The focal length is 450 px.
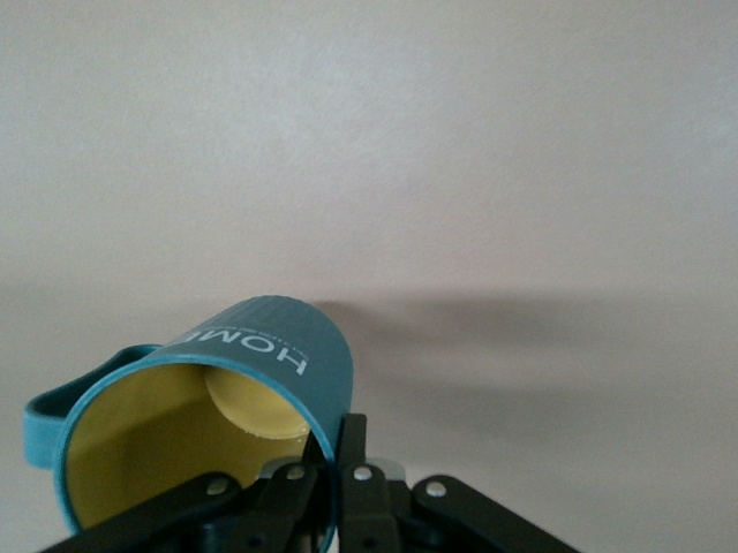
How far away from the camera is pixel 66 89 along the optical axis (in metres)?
0.260

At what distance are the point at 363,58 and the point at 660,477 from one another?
305 millimetres

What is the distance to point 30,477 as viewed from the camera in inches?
11.96

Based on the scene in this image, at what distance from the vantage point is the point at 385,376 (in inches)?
10.77

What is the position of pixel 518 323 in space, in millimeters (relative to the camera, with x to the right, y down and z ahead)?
(86, 26, 262)

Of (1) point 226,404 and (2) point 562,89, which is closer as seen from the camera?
(1) point 226,404

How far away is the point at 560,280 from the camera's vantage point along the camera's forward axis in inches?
10.10

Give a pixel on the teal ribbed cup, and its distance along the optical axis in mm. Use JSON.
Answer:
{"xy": [249, 357], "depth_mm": 128}

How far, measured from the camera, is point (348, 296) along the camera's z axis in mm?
267

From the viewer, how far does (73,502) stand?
5.22 inches

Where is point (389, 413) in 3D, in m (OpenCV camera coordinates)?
(0.011, 0.084, 0.277)

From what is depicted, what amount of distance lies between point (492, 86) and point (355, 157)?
0.275ft

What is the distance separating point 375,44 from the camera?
243 millimetres

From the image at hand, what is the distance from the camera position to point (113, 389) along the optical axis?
0.143 meters

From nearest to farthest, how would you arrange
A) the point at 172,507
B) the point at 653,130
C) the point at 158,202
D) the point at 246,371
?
the point at 172,507 < the point at 246,371 < the point at 653,130 < the point at 158,202

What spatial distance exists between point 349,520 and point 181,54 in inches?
10.25

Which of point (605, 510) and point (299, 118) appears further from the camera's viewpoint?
point (605, 510)

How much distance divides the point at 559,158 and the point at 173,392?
22.7cm
